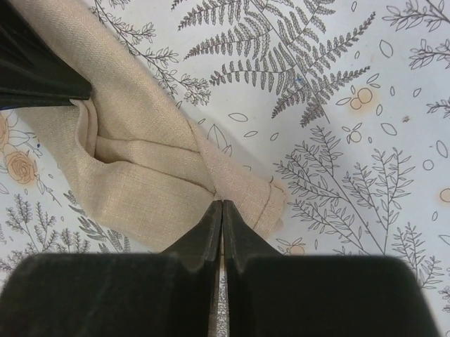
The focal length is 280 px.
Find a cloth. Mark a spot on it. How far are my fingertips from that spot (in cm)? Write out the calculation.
Where the fingertips would meet: pixel (222, 207), depth ≈ 14.9 cm
Cloth: pixel (144, 172), depth ≈ 18.3 cm
Ahead = object depth - fingertip depth = 18.3 - 14.9 = 3.4 cm
Right of the fingertips ≈ -5.2 cm
Down from the fingertips ≈ -1.9 cm
Total distance = √(ahead² + right² + down²) = √(3.4² + (-5.2)² + (-1.9)²) = 6.5 cm
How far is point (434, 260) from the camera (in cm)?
17.4
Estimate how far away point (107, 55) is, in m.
0.172
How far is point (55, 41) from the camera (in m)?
0.181
